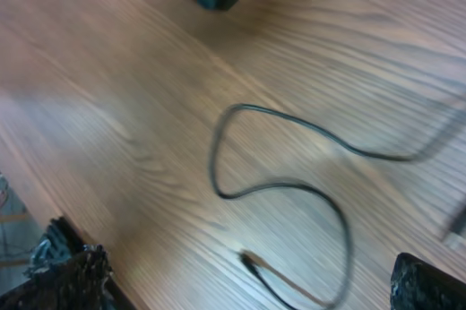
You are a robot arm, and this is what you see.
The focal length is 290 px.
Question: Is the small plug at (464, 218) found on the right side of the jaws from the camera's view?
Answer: Yes.

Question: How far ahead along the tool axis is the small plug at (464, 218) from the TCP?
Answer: 13.9 centimeters.

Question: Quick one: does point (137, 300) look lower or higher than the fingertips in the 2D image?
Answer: Lower.

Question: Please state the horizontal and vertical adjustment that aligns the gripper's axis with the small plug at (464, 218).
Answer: Right: 18.6 centimeters and down: 8.1 centimeters.

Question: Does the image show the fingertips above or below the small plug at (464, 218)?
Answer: Below.

